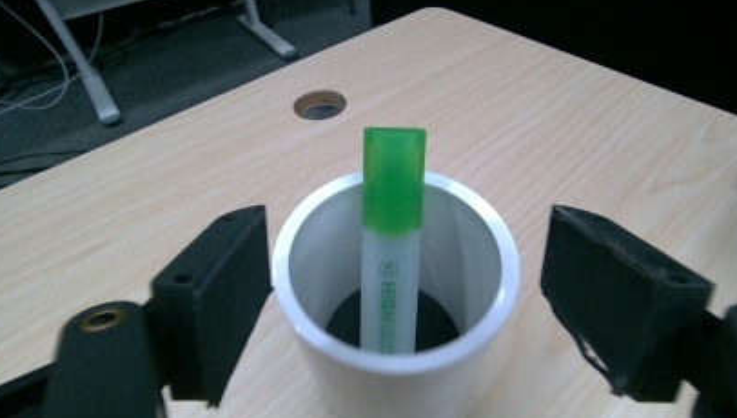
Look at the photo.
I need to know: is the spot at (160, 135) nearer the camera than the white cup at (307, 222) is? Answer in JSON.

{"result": false}

